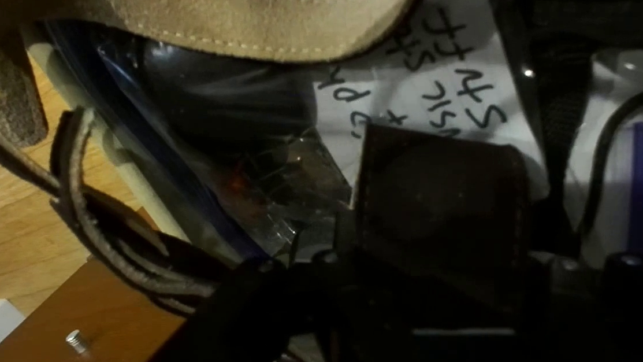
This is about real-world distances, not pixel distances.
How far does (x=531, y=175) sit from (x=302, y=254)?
0.132 m

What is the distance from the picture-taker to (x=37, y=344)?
0.407 meters

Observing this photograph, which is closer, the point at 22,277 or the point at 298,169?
the point at 298,169

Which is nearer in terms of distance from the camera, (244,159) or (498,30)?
(498,30)

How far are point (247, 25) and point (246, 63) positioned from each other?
16 millimetres

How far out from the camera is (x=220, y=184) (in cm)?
20.7

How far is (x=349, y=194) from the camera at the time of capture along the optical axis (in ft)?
0.612

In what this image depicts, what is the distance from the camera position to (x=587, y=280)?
115 millimetres

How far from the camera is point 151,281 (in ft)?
0.440

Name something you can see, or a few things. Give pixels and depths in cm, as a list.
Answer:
- belt (261, 26): 14.3 cm

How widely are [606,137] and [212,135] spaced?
5.73 inches

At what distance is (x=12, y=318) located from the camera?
6.881 feet

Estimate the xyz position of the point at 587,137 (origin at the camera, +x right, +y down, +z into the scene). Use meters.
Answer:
(0.094, -0.015, 0.150)

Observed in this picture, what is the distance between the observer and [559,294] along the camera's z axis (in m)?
0.099

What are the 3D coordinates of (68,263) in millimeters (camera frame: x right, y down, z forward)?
(-1085, 356, 1808)

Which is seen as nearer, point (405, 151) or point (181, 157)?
point (405, 151)

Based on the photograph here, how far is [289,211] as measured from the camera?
0.219 metres

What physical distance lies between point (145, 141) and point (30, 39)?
5.4cm
